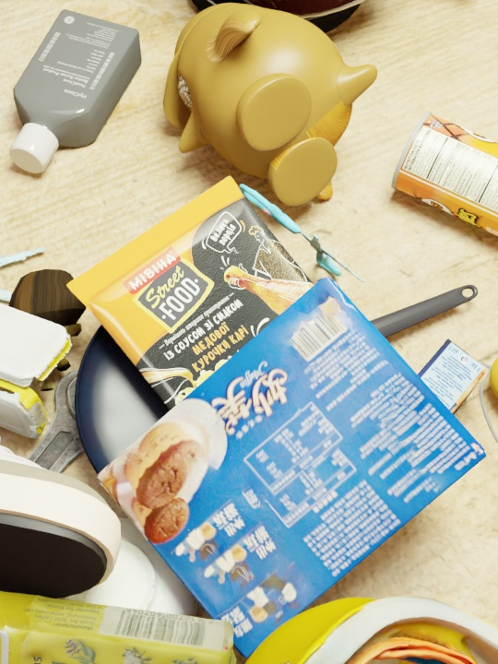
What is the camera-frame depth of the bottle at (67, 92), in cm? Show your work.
Opposite edges: (112, 22), (23, 171)
Actual size across the view: about 16.7 cm
Size in pixels = sqrt((112 - 23)^2 + (171 - 22)^2) = 174 px
Focal length: about 850 px
Distance from the camera = focal length * actual size / size in pixels = 850 * 16.7 / 174 = 81.6 cm
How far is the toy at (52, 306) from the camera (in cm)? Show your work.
Opposite edges: (11, 295), (80, 331)
Actual size across the view: about 6.4 cm
Size in pixels = sqrt((80 - 11)^2 + (331 - 295)^2) = 78 px
Distance from the camera = focal length * actual size / size in pixels = 850 * 6.4 / 78 = 69.7 cm
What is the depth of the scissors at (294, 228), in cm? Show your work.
Opposite edges: (241, 183), (340, 274)
Actual size across the view: about 11.1 cm
Size in pixels = sqrt((340 - 241)^2 + (274 - 183)^2) = 134 px
Distance from the camera = focal length * actual size / size in pixels = 850 * 11.1 / 134 = 70.4 cm
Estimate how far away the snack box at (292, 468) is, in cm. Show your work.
Opposite edges: (172, 569), (407, 363)
Actual size across the view: about 21.1 cm
Size in pixels = sqrt((407 - 172)^2 + (569 - 363)^2) = 313 px
Distance from the camera = focal length * actual size / size in pixels = 850 * 21.1 / 313 = 57.3 cm
